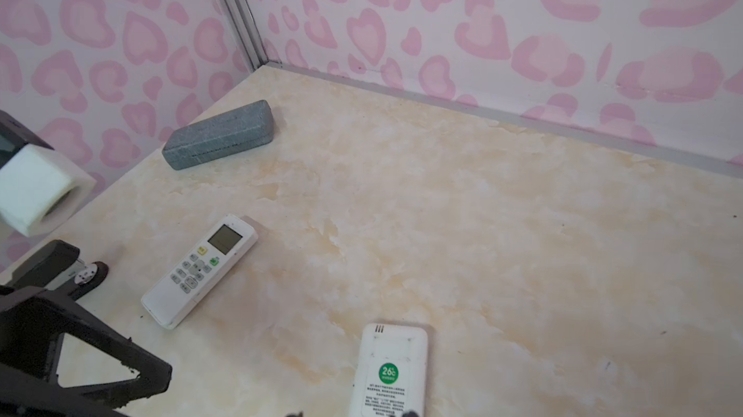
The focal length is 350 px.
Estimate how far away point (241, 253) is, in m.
0.384
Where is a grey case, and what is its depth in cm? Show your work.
Location: (237, 130)
Endpoints: (163, 156), (272, 118)
Span in the image = √((272 - 163)² + (156 - 118)²) = 115 px
Physical span ≈ 16.7 cm
Distance from the camera = focal length · physical span / span in the image = 350 · 16.7 / 115 = 50.8 cm
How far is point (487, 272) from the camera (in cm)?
31.0
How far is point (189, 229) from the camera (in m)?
0.440
